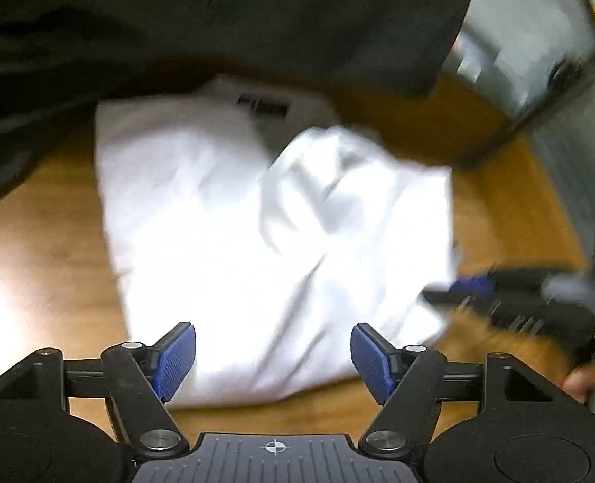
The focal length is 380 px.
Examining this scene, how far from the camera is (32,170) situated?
0.736 feet

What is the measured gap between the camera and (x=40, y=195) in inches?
8.75

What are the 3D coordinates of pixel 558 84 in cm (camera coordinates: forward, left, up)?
(44.6, -39.5, 23.0)

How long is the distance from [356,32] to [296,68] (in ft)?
0.143

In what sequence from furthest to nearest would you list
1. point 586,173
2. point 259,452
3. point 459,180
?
point 459,180, point 586,173, point 259,452

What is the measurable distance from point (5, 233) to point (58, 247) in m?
0.040

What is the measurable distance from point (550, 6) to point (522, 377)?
513 millimetres

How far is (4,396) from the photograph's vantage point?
0.062m

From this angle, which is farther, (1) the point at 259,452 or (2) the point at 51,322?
(2) the point at 51,322

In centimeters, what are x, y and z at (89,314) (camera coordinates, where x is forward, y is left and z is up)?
(21.1, 12.8, -4.6)

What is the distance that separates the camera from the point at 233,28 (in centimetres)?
18.4

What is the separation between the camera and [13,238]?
201 millimetres

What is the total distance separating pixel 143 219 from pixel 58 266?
0.213 feet

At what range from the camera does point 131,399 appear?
71mm

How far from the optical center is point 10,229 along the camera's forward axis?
7.90 inches

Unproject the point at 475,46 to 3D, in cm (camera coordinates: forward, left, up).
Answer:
(41.7, -23.4, 25.1)

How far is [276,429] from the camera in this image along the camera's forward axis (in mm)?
243

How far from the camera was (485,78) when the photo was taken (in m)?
0.441

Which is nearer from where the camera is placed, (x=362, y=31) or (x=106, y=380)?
(x=106, y=380)

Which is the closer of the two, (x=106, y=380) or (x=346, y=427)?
(x=106, y=380)

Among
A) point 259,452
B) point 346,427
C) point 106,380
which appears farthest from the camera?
point 346,427

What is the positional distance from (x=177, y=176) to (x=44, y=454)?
0.691 ft

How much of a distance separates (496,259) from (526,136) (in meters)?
0.203
